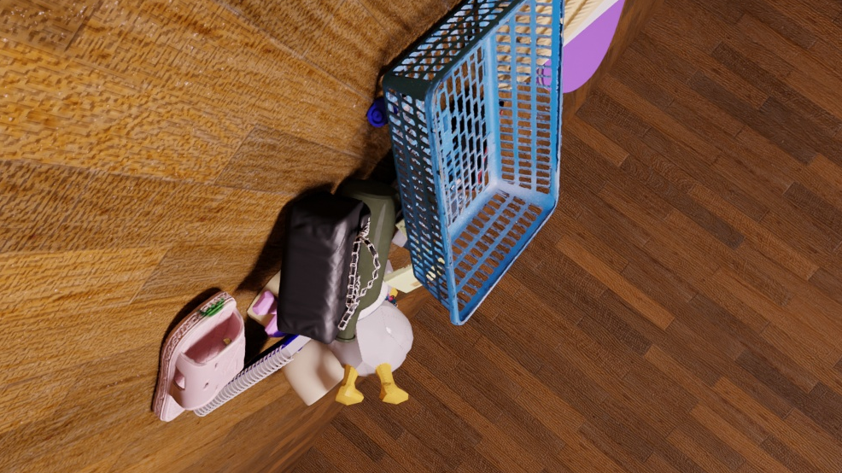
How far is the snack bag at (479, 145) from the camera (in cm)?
126.4
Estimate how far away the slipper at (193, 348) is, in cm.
86.4
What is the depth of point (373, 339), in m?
1.22
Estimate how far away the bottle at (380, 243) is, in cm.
98.0
